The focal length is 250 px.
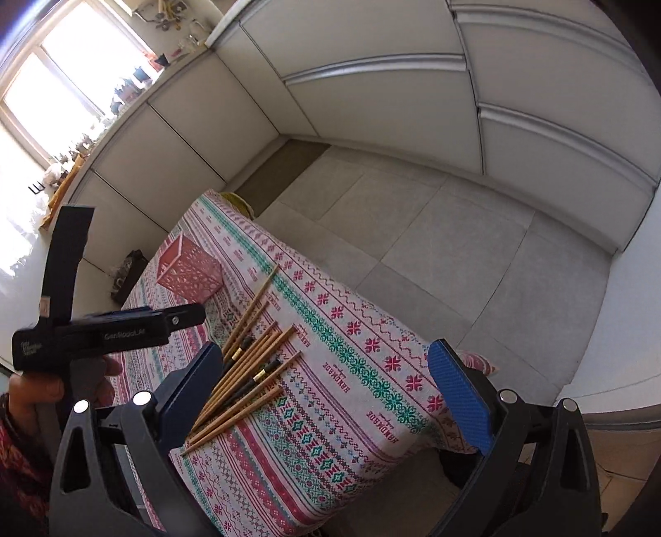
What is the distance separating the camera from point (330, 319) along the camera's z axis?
0.278m

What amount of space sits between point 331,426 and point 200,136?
4.243 feet

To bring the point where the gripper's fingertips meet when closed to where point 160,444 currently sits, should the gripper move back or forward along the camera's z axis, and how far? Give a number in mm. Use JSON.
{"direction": "back", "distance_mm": 79}

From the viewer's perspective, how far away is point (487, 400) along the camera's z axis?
6.5 cm

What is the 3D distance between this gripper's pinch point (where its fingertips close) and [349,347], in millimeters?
130

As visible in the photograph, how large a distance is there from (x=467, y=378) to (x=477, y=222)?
64.0cm

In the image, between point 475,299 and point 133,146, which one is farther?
point 133,146

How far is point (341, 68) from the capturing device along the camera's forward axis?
1.779 feet

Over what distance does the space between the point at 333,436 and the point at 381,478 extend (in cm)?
7.6

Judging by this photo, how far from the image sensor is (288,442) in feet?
0.741

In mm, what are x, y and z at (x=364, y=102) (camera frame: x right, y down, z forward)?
(112, -505, 622)

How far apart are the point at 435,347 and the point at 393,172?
0.827 meters

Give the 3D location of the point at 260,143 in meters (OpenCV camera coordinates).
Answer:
(-0.355, -0.709, 1.229)

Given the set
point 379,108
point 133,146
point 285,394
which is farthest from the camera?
point 133,146

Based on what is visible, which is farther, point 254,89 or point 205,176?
point 205,176

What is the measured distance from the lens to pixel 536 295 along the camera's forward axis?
0.429 metres

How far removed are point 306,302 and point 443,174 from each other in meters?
0.667

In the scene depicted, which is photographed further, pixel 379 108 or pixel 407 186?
pixel 407 186

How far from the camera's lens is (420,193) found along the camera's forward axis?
2.354 ft

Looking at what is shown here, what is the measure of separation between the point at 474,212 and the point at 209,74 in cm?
127.0

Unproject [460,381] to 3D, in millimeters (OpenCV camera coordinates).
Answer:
(50, 40, 78)

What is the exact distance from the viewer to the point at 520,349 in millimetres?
402

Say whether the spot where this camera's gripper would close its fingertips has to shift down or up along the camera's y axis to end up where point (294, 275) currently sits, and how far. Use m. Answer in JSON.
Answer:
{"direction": "up", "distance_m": 0.034}

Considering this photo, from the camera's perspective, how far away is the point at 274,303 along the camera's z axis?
33.1 centimetres

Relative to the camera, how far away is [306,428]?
0.227m

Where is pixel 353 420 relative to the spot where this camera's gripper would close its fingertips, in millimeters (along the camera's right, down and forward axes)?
(24, 102, 83)

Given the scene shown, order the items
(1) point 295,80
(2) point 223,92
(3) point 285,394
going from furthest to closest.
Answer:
(2) point 223,92 > (1) point 295,80 > (3) point 285,394
